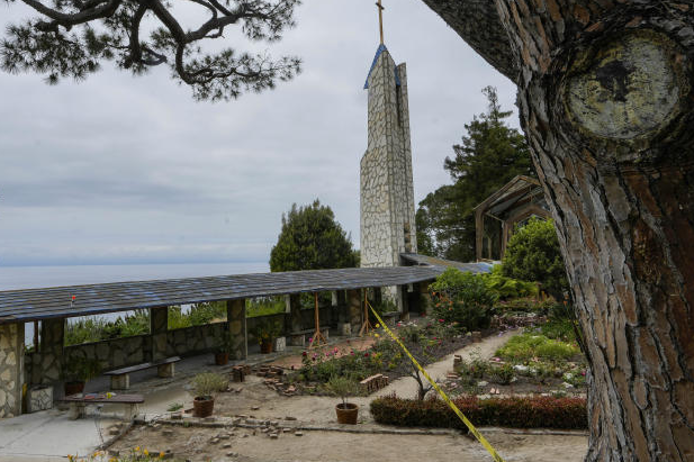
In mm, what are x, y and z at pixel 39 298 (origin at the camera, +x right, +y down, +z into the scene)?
(-5704, 1253, 8062)

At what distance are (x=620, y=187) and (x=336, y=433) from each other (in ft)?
20.9

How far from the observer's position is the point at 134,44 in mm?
4974

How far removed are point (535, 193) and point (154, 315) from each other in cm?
1453

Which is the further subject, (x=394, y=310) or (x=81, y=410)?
(x=394, y=310)

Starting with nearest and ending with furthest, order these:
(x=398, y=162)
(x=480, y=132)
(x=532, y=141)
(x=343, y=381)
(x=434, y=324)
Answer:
(x=532, y=141) → (x=343, y=381) → (x=434, y=324) → (x=398, y=162) → (x=480, y=132)

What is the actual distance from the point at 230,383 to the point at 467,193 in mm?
23048

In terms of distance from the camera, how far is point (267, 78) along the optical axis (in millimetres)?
6813

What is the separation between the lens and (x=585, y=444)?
6641 mm

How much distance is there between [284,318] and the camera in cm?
1511

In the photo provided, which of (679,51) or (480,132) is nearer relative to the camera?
(679,51)

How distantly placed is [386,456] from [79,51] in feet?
21.2

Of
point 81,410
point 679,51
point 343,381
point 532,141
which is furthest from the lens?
point 343,381

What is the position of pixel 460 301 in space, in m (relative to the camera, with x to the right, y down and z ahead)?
(3.18, 1.99, 14.49)

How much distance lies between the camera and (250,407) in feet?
26.8

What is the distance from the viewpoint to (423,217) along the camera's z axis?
39346 millimetres

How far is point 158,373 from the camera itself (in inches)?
409

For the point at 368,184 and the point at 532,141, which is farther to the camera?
the point at 368,184

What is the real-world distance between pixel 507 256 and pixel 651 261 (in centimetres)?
1537

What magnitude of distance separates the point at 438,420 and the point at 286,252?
14.3 m

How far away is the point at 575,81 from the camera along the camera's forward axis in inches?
43.9

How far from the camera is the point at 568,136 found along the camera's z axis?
3.72 feet

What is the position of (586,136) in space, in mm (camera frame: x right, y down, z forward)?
(524, -218, 1107)
